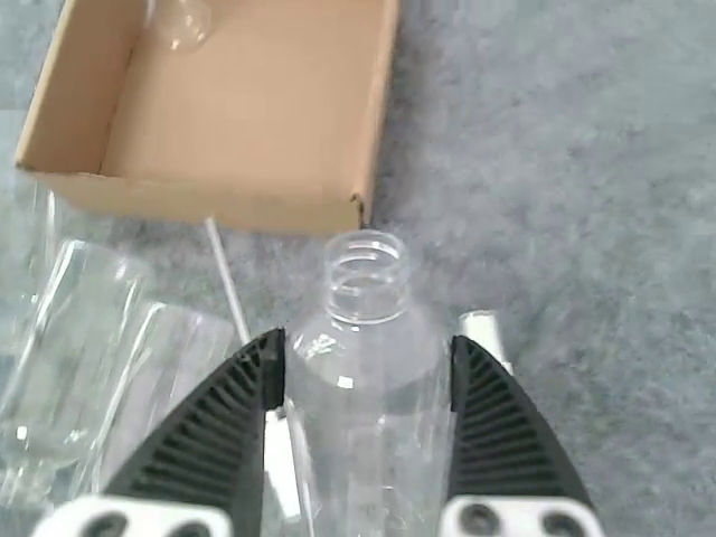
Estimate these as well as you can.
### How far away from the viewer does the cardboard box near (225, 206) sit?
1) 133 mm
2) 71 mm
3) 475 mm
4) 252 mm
4

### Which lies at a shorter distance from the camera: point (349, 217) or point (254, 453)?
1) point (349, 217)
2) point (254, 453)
2

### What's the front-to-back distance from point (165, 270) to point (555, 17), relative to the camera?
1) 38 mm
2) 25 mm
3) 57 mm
3

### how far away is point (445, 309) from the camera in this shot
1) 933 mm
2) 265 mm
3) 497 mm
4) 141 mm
2

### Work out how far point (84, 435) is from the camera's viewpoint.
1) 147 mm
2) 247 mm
2

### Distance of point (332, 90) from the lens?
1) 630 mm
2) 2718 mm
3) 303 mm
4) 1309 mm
3

